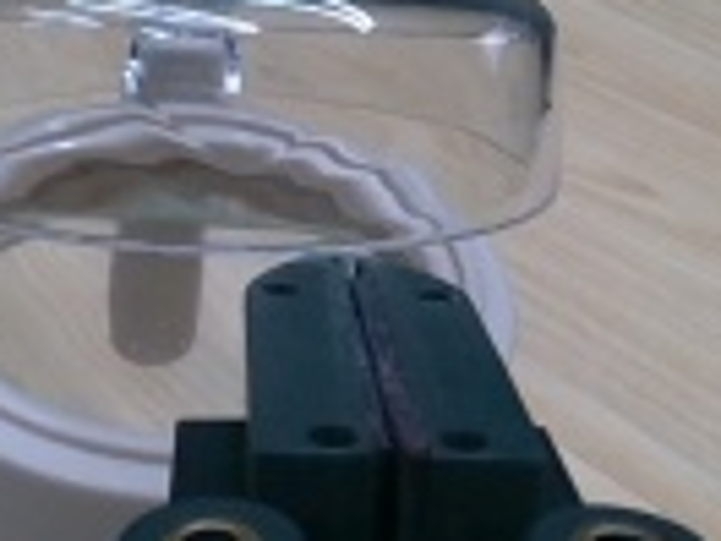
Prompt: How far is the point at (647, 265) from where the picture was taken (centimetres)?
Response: 32.8

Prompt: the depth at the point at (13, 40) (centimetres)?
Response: 9.6

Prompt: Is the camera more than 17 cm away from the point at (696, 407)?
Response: Yes

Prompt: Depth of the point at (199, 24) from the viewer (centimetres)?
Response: 9.8

